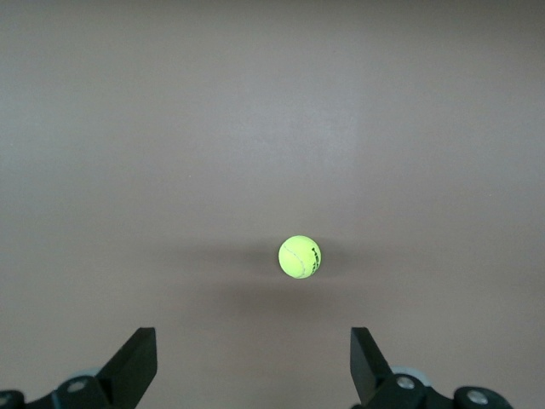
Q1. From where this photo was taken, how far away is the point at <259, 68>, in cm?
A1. 52.3

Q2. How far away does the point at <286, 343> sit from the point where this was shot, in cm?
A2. 56.2

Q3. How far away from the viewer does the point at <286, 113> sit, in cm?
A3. 52.9

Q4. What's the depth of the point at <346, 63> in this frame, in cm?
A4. 51.9

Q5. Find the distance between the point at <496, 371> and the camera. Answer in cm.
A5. 55.3

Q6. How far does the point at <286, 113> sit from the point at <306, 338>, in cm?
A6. 37.6

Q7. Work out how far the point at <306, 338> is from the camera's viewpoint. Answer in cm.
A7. 56.0

